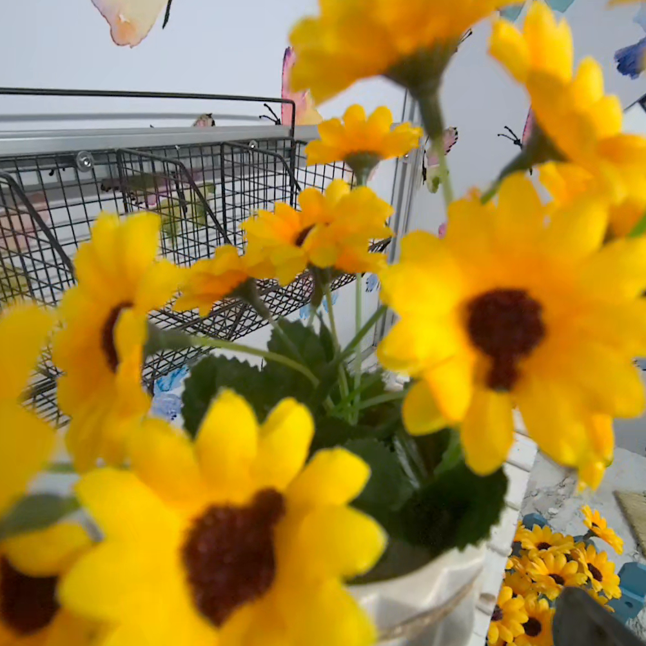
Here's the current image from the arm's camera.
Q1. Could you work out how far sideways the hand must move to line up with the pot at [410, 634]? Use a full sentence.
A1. For the fingers to line up with the pot at [410, 634], the hand should shift 0.7 inches right.

